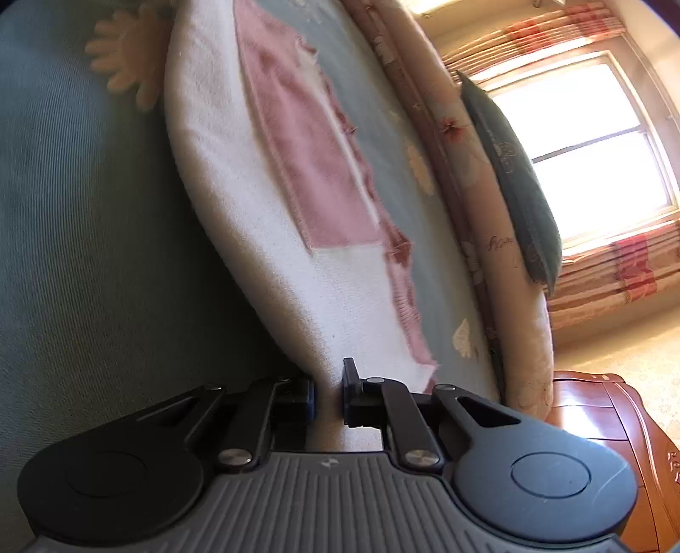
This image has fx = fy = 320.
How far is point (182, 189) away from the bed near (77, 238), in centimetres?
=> 7.1 cm or so.
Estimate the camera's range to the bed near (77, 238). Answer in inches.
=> The depth is 4.2 in.
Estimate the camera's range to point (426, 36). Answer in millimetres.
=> Point (426, 36) sits about 760 mm away.
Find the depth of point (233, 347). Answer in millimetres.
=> Around 163 mm.
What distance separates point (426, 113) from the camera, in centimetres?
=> Close to 76.1 cm.
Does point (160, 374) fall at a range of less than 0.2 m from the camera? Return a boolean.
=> true
